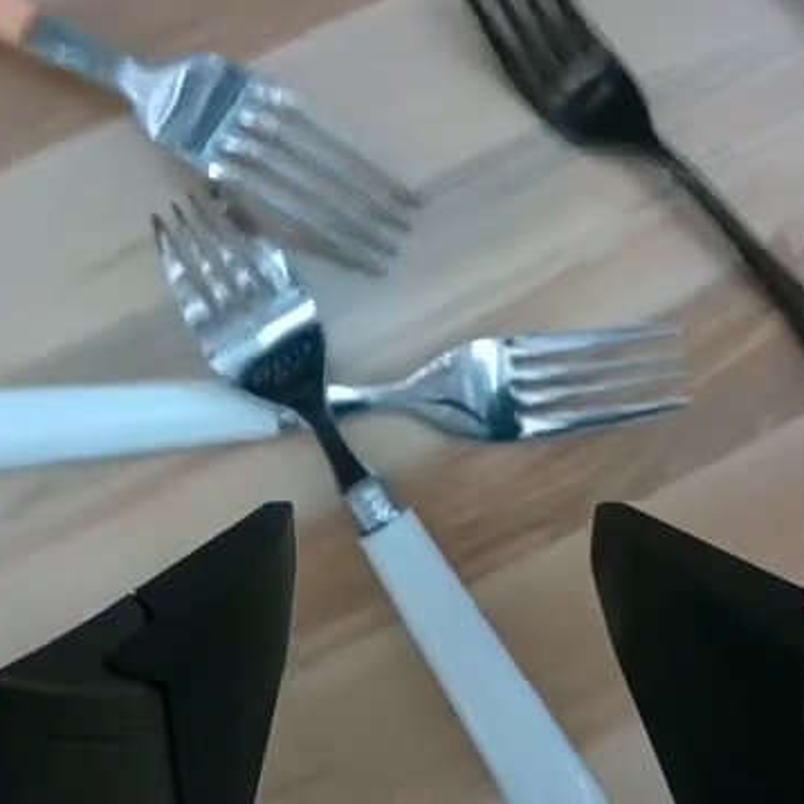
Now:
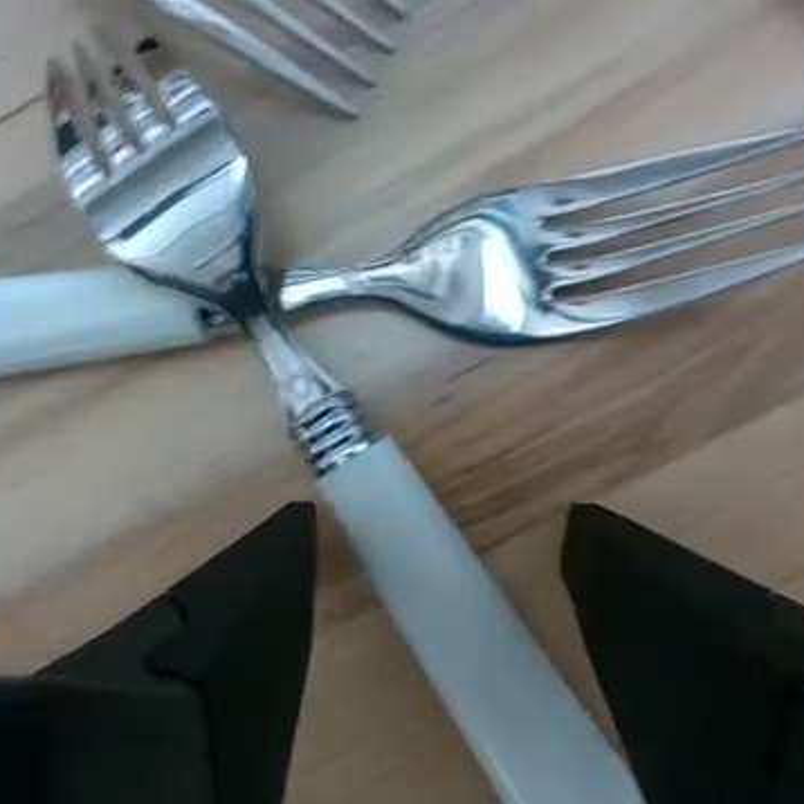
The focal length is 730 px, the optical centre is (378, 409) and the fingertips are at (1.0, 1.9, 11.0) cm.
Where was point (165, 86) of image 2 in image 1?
[255, 250]
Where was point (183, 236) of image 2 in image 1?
[266, 358]
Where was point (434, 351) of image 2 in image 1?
[437, 445]
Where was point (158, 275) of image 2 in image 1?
[248, 385]
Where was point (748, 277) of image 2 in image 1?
[640, 410]
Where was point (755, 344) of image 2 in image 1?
[645, 449]
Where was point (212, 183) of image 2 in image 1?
[290, 320]
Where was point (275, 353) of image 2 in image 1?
[332, 446]
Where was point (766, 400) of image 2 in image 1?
[653, 483]
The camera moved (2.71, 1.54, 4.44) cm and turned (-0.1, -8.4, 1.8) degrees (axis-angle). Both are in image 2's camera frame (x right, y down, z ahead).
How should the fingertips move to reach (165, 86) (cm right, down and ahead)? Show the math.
In image 1: (255, 250)
Lens distortion: small
Corrected for the turn = (255, 250) rotated by (0.1, 8.4, -1.8) degrees = (358, 253)
Parallax in x = 358 - 165 = 193 px
Pixels from centre = 358 - 378 = -20 px
Depth = (focal length * move right - pixels from centre * move ahead) / parallax = (730 * 2.71 - (-20) * 4.44) / 193 = (1978.3 - (-88.8)) / 193 = 2067.1 / 193 = 10.7 cm
Right of the camera = (x - centre x) * depth / focal length = (165 - 378) * 10.7 / 730 = -3.1 cm
Down from the camera = (y - centre y) * depth / focal length = (86 - 409) * 10.7 / 730 = -4.7 cm
Offset = (right, down, depth) - fingertips = (-3.1, -4.7, 10.7) - (1.0, 1.9, 11.0) = (-4.1, -6.6, -0.3) cm
Between the fingers? no
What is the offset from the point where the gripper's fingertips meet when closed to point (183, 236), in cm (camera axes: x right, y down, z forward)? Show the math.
In image 1: (266, 358)
Lens distortion: small
Corrected for the turn = (266, 358) rotated by (0.1, 8.4, -1.8) degrees = (372, 359)
Parallax in x = 372 - 183 = 189 px
Pixels from centre = 372 - 378 = -6 px
Depth = (focal length * move right - pixels from centre * move ahead) / parallax = (730 * 2.71 - (-6) * 4.44) / 189 = (1978.3 - (-26.64)) / 189 = 2004.94 / 189 = 10.6 cm
Right of the camera = (x - centre x) * depth / focal length = (183 - 378) * 10.6 / 730 = -2.8 cm
Down from the camera = (y - centre y) * depth / focal length = (236 - 409) * 10.6 / 730 = -2.5 cm
Offset = (right, down, depth) - fingertips = (-2.8, -2.5, 10.6) - (1.0, 1.9, 11.0) = (-3.8, -4.4, -0.4) cm
Between the fingers? no
